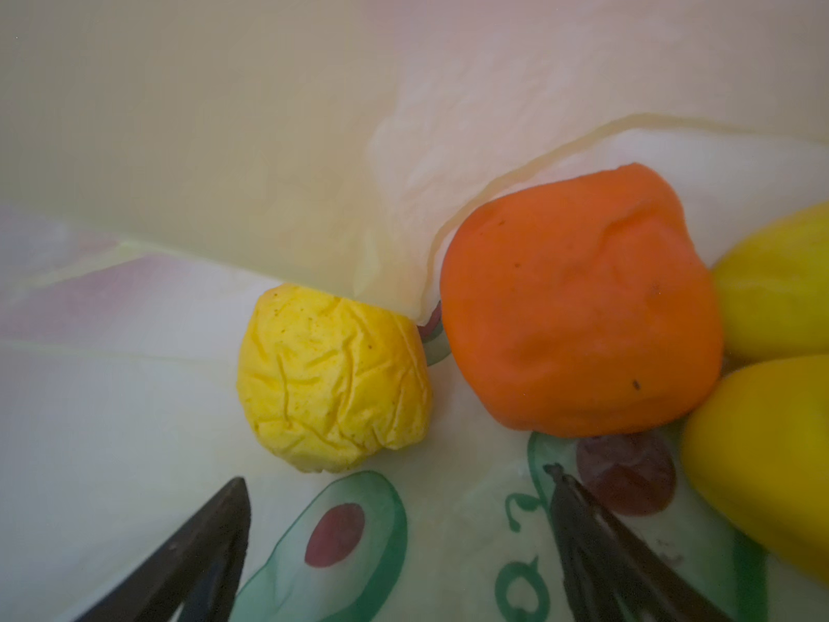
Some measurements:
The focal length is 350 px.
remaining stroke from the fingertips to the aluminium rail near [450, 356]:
no aluminium rail in this image
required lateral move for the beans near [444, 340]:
not in frame
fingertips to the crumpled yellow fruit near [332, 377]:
0.036 m
